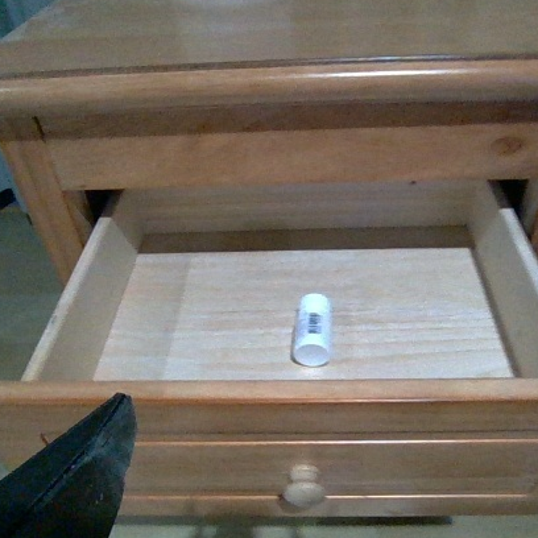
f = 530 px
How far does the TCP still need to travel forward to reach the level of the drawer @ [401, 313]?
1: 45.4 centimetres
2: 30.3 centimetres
2
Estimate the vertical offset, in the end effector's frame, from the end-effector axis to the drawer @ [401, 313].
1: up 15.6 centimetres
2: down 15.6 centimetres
2
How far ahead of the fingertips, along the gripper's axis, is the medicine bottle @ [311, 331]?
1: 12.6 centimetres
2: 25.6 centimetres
2
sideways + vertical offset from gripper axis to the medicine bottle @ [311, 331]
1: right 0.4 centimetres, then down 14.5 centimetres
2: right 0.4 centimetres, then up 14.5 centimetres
1
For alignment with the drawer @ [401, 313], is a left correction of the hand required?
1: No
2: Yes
1
